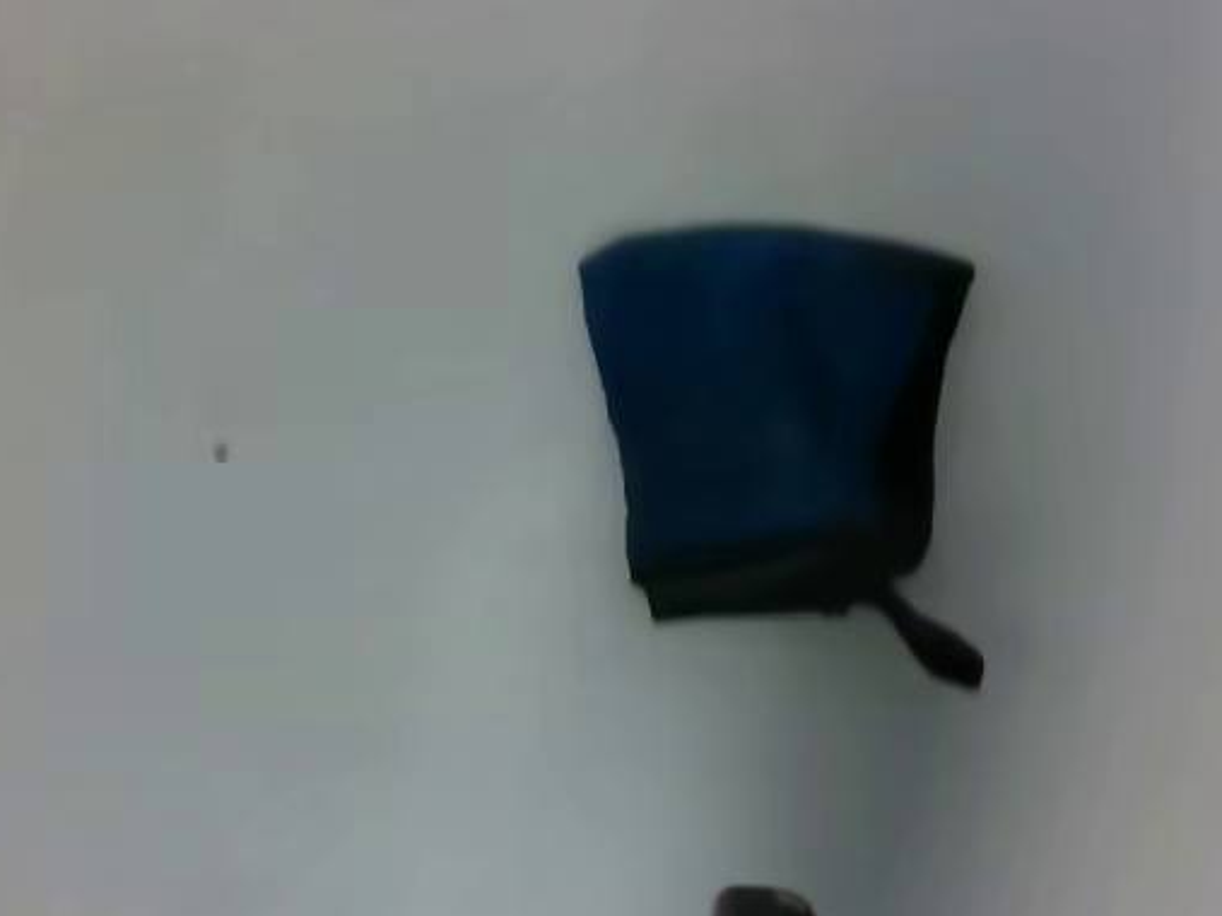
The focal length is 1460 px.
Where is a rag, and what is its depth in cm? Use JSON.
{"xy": [767, 413], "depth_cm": 42.9}
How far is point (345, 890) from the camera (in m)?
0.466
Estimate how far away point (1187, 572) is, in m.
0.437
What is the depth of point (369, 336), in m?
0.449
